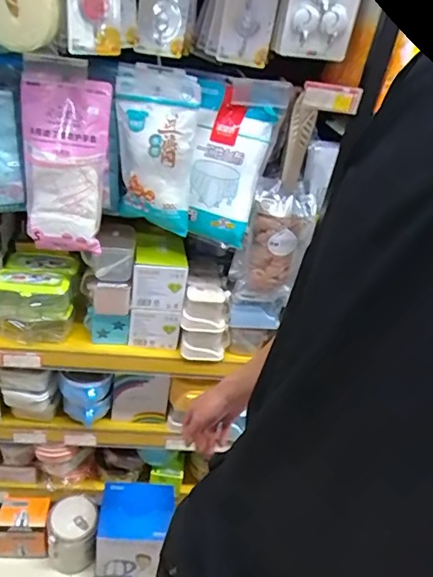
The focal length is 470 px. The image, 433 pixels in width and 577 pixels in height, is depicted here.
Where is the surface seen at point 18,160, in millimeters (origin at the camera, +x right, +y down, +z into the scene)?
(-389, -252, 899)

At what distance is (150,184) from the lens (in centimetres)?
91.2

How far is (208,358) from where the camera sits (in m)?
1.154

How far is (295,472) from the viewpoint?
14.91 inches

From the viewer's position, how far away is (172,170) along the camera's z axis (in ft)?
2.902

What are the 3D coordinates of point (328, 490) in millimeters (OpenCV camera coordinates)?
(82, 150, 364)

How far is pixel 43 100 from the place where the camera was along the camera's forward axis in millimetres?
817

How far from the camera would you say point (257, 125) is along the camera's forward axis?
0.915 metres

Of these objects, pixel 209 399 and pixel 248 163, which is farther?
pixel 248 163

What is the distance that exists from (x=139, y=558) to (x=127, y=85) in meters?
1.169

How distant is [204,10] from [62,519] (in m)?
1.300

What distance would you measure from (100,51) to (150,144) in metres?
0.174

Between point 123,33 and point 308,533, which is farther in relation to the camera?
point 123,33

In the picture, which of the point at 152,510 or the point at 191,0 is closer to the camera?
the point at 191,0

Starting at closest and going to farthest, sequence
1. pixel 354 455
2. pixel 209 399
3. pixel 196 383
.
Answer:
pixel 354 455 < pixel 209 399 < pixel 196 383

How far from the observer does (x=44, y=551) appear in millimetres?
1297

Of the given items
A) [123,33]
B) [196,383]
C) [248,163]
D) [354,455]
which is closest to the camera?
[354,455]

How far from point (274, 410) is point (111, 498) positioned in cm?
115.2

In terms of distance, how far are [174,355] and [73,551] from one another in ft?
2.100

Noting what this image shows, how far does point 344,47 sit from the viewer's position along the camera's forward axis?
2.779 feet

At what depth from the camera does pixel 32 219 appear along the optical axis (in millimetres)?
925

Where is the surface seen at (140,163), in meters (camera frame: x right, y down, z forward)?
(-0.147, -0.240, 0.903)

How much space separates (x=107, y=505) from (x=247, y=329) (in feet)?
2.136
